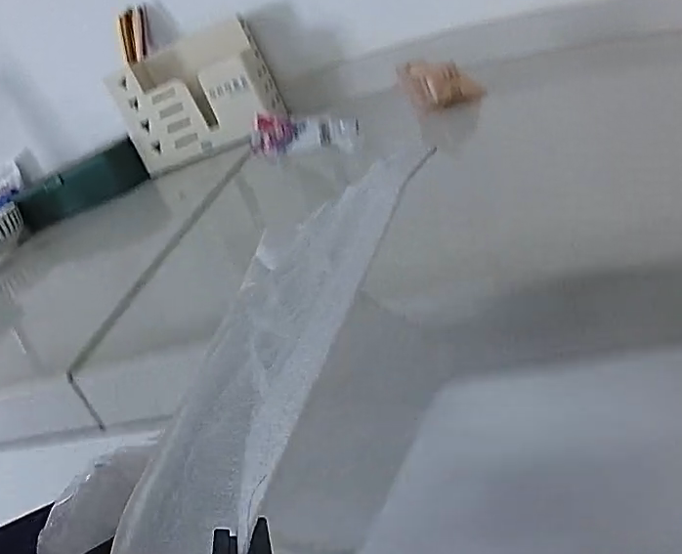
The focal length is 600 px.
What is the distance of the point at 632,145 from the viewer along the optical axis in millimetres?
378

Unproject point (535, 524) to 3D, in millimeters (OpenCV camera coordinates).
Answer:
(138, 159, 371)

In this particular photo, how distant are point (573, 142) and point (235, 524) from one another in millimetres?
392

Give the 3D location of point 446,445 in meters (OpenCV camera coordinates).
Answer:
(0.063, 0.095, 0.339)

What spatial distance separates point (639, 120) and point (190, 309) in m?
0.36

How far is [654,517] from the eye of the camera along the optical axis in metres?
0.36

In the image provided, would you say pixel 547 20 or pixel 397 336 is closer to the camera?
pixel 397 336

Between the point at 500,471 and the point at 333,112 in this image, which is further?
the point at 333,112

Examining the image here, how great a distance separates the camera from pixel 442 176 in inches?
16.75

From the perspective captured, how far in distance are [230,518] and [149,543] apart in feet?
0.06

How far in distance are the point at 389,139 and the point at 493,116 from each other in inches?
3.95

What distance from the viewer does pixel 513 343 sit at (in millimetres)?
293

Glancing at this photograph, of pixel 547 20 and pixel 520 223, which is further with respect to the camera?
pixel 547 20

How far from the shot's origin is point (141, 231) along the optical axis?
0.60 metres

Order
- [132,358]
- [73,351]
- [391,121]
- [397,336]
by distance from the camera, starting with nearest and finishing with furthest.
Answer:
1. [397,336]
2. [132,358]
3. [73,351]
4. [391,121]

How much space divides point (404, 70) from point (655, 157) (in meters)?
0.33

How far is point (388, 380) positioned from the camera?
315 millimetres

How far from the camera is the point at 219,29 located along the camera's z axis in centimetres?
76.2

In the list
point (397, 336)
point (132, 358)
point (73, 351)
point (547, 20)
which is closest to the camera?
point (397, 336)

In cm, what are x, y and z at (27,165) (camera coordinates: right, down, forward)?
(-53.6, -21.6, 95.3)

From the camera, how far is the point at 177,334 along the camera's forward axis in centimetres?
34.5

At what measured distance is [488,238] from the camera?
0.32 meters

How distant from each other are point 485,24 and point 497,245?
558 millimetres
